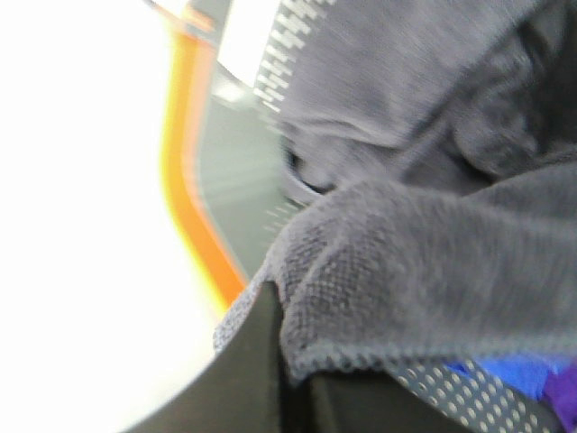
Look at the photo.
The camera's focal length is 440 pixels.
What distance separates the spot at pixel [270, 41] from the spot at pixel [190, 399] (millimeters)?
235mm
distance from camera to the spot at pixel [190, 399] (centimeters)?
6.7cm
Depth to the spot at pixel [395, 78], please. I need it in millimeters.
230mm
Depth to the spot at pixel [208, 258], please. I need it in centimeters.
29.5cm
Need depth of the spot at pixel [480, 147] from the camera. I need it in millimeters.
219mm
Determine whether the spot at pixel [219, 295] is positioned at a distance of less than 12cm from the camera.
no
